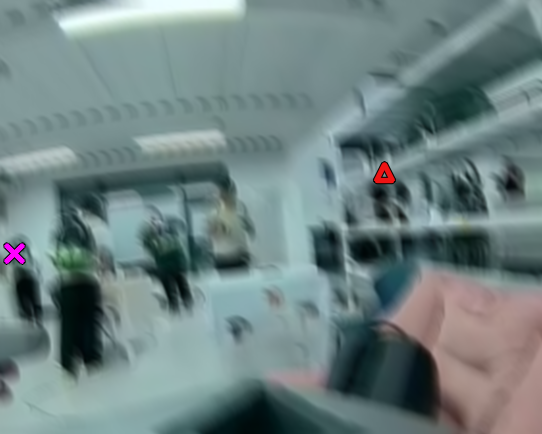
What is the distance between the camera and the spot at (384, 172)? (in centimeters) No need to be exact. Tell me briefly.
Maybe 207 cm.
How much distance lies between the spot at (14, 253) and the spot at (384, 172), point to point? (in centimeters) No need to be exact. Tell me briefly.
Close to 528 cm.
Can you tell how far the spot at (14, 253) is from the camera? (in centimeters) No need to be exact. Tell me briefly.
372 cm.
